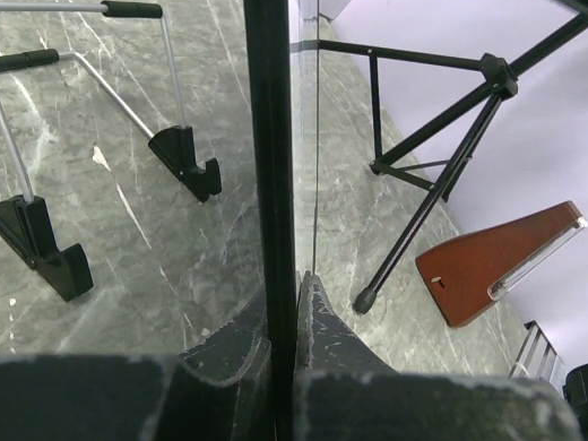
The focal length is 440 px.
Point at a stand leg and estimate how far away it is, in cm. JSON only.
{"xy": [365, 299], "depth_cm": 46.4}
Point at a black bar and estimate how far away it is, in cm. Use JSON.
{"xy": [461, 63], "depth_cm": 54.3}
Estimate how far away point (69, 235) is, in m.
0.30
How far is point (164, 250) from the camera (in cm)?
34.7
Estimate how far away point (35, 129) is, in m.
0.32
